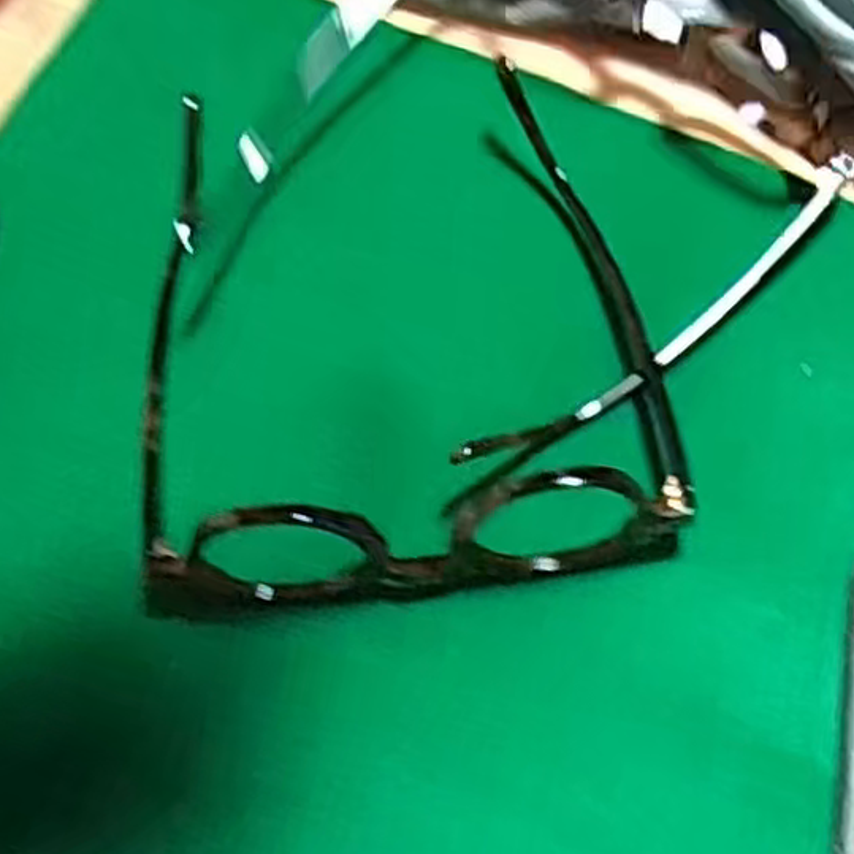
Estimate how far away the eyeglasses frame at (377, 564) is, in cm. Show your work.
Opposite edges: (503, 60), (503, 586)
True size ~ 14.1 cm
Size in pixels = 586 - 60 = 526 px
Focal length ~ 1120 px
Depth = focal length * true size / size in pixels = 1120 * 14.1 / 526 = 30.0 cm
